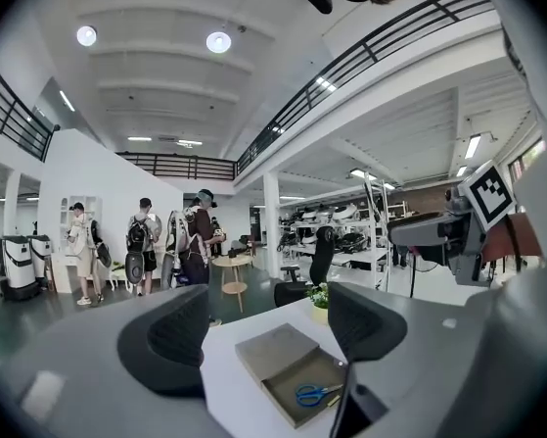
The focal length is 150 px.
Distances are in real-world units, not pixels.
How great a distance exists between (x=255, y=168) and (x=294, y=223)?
1.861m

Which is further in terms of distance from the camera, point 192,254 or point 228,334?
point 192,254

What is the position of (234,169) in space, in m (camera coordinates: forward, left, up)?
(5.400, 1.514, 1.931)

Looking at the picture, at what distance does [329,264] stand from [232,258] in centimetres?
139.2

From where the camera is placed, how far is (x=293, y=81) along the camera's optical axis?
162.23 inches

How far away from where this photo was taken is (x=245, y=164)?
4.883 m

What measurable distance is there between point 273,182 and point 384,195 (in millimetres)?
2154

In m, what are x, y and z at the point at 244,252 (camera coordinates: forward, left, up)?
(3.959, 0.803, -0.919)

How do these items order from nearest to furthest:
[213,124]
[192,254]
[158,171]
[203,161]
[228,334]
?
1. [228,334]
2. [192,254]
3. [158,171]
4. [203,161]
5. [213,124]

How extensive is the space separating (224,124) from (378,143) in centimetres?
658.3

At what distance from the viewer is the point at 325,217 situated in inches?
83.17

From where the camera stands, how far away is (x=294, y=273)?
1811 mm

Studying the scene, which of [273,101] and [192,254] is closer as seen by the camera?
[192,254]

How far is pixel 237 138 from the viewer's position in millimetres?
5839

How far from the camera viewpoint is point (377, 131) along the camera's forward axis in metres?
2.062

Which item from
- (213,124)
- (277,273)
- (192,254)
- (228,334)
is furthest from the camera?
(213,124)

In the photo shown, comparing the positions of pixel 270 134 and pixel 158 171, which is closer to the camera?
pixel 270 134

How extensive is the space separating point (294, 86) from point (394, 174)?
193.77 inches

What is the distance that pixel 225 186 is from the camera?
16.601 ft

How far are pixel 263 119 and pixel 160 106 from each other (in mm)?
4543

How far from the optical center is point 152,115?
169.55 inches

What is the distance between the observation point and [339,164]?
138.80 inches

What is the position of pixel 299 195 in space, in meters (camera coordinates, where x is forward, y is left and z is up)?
(5.903, -1.081, 0.958)
